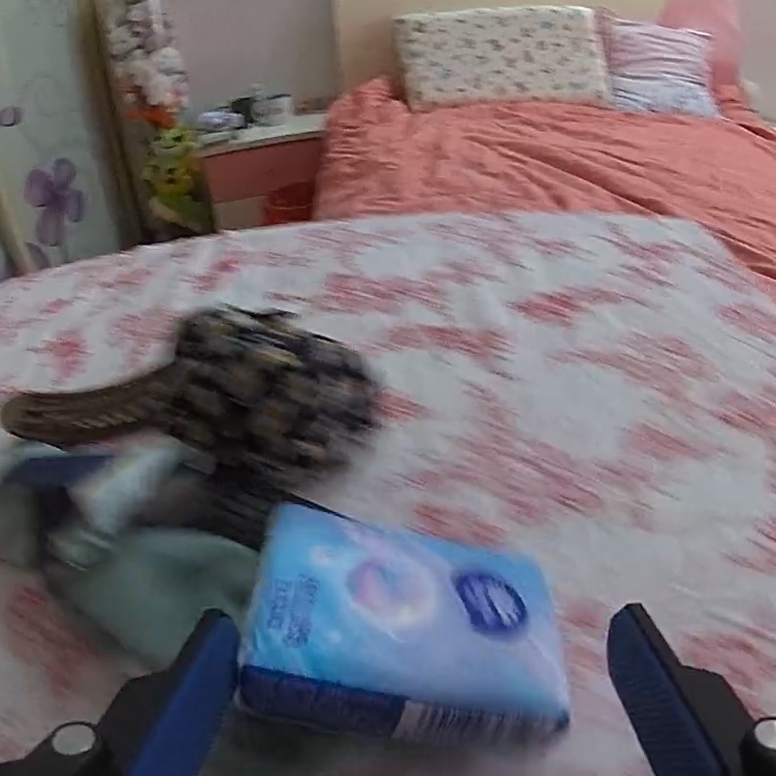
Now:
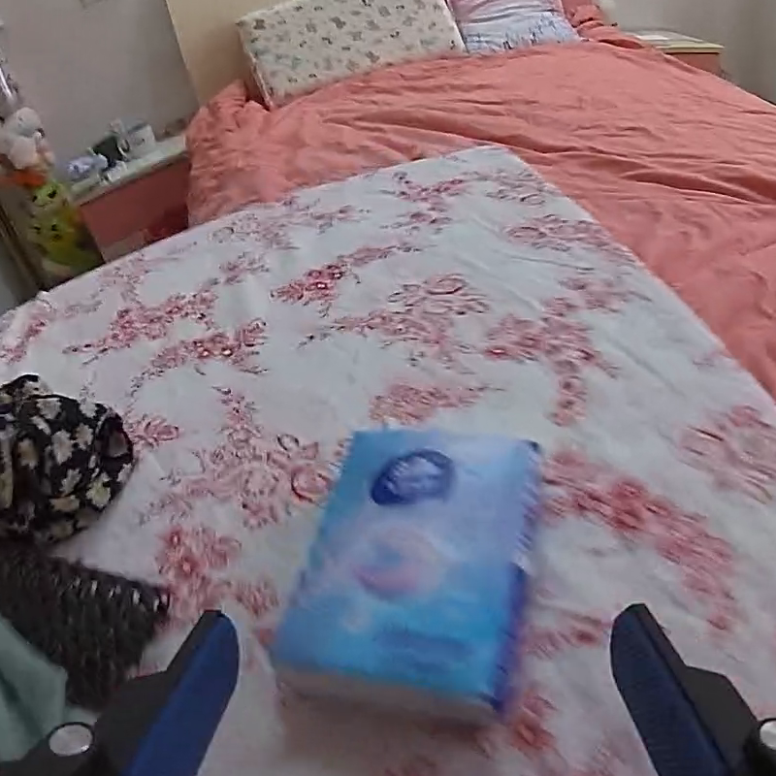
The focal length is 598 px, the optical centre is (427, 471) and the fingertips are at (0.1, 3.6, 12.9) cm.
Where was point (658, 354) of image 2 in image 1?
out of view
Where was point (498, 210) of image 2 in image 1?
[708, 287]
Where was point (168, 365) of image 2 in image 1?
[404, 343]
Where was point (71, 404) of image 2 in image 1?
[341, 352]
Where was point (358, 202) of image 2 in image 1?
[580, 241]
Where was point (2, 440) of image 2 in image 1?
[289, 368]
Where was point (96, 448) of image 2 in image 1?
[357, 403]
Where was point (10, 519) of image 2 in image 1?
[253, 449]
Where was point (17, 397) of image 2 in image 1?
[277, 329]
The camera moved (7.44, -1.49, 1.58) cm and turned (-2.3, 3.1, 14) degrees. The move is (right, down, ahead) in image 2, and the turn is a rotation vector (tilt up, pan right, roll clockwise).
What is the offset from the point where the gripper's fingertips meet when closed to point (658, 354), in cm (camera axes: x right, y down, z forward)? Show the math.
Same point in image 1: out of view, so can't triangulate
Depth ≈ 19.6 cm
Right of the camera ≈ 8.1 cm
Down from the camera ≈ -4.1 cm
Offset = (right, down, depth) - fingertips = (8.1, -4.1, 19.6) - (0.1, 3.6, 12.9) = (8.0, -7.7, 6.7) cm
If I closed now, would that point be between the fingertips? no
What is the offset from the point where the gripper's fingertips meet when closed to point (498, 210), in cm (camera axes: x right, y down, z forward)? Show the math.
Same point in image 1: (708, 287)
Lens distortion: too large to triangulate
Depth ≈ 28.2 cm
Right of the camera ≈ 3.6 cm
Down from the camera ≈ -13.3 cm
Offset = (right, down, depth) - fingertips = (3.6, -13.3, 28.2) - (0.1, 3.6, 12.9) = (3.5, -16.9, 15.3) cm
If I closed now, would that point be between the fingertips? no
